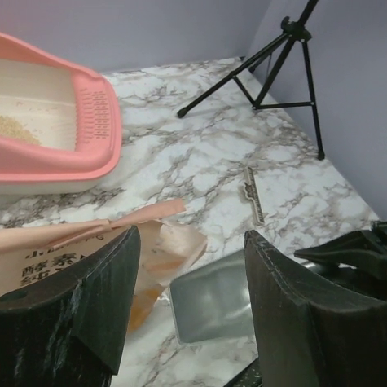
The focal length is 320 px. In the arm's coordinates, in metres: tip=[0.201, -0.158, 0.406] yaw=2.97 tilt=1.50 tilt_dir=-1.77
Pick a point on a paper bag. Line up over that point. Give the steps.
Paper bag: at (40, 265)
Where the gripper would land: (111, 362)
Offset right in the image ≈ -0.093 m
Offset up in the image ≈ 0.052 m
Image right, in the arm's axes = (cos(yaw), sin(yaw)) = (cos(2.97), sin(2.97)) = (-0.985, 0.171)
Image up, in the arm's axes = (-sin(yaw), cos(yaw)) = (-0.171, -0.985)
Move = offset right × image right + offset up × image up = -0.093 × (-0.985, 0.171) + 0.052 × (-0.171, -0.985) = (0.083, -0.067) m
Target = tip + move = (0.201, -0.158) + (0.083, -0.067) = (0.284, -0.225) m
Length of the move = √(0.083² + (-0.067)²) = 0.107 m
Lined up to begin with (within 0.02 m)? 0.107 ≥ 0.02, so no
